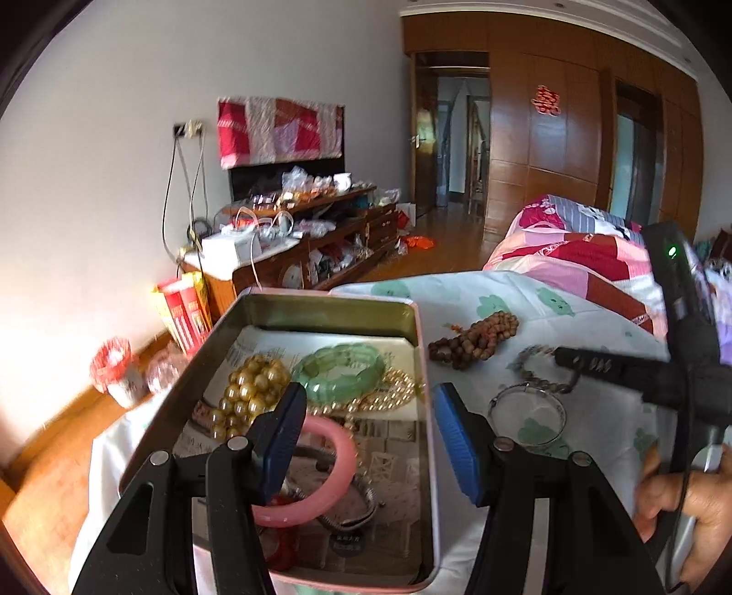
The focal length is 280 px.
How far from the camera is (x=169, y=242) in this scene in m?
1.010

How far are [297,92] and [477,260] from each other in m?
1.762

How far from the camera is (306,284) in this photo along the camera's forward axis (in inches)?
51.90

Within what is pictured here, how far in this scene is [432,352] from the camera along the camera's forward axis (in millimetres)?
231

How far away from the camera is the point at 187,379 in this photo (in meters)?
0.149

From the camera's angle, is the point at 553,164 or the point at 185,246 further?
the point at 553,164

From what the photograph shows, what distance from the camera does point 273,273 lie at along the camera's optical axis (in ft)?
3.568

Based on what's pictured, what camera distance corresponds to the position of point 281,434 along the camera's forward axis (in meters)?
0.082

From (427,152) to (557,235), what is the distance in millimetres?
2790

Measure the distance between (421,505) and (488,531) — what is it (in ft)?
0.311

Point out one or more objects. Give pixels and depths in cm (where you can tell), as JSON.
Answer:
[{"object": "pink bangle", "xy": [339, 462]}, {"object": "tin", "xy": [330, 311], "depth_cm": 23.0}]

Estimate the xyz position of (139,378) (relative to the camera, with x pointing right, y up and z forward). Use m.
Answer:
(-0.913, -0.247, 0.828)

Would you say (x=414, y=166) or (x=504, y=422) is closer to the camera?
(x=504, y=422)

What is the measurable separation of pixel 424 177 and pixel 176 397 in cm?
340.0

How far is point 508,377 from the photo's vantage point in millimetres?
211

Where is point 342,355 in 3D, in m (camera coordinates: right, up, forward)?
(-0.019, -0.030, 0.212)

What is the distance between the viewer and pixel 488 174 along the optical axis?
244.7 centimetres

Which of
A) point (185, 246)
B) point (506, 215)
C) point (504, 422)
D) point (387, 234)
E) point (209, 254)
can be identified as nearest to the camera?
point (504, 422)
